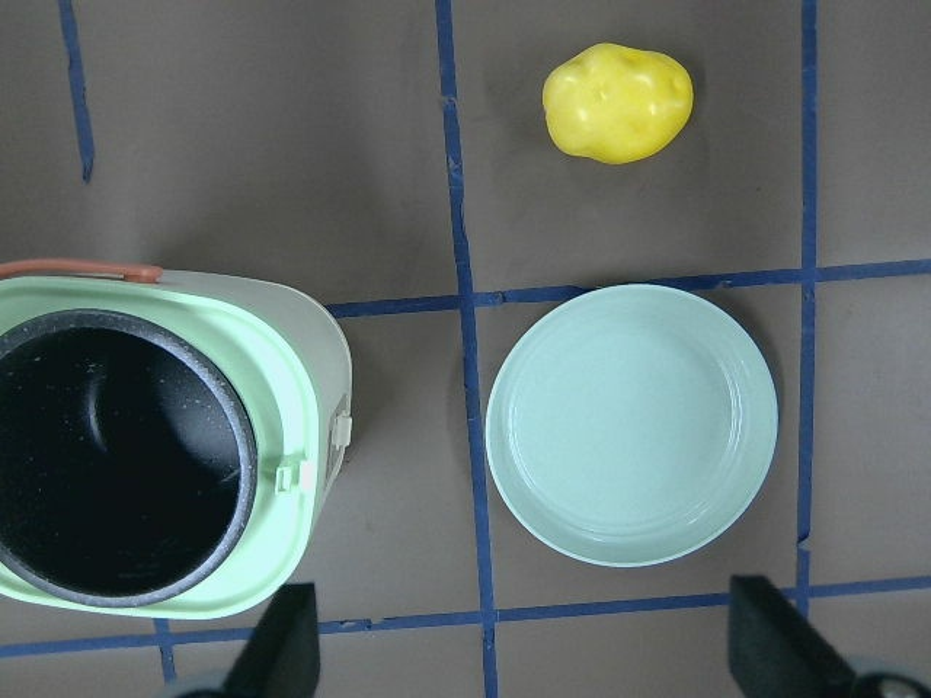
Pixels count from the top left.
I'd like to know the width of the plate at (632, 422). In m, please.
0.204 m
